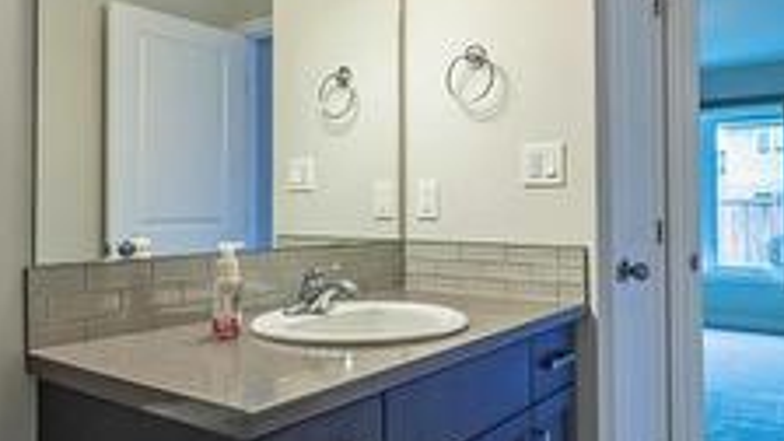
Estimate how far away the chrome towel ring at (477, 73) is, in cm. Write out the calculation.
Edge pixels: (474, 43), (474, 112)
True span ≈ 19.9 cm
Span in the image = 112 - 43 = 69 px
Focal length ≈ 700 px
Depth = focal length × true span / span in the image = 700 × 19.9 / 69 = 201.9 cm
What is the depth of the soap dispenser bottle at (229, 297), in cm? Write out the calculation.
Edge pixels: (228, 241), (225, 340)
True span ≈ 19.8 cm
Span in the image = √((228 - 225)² + (340 - 241)²) = 99 px
Depth = focal length × true span / span in the image = 700 × 19.8 / 99 = 140.0 cm
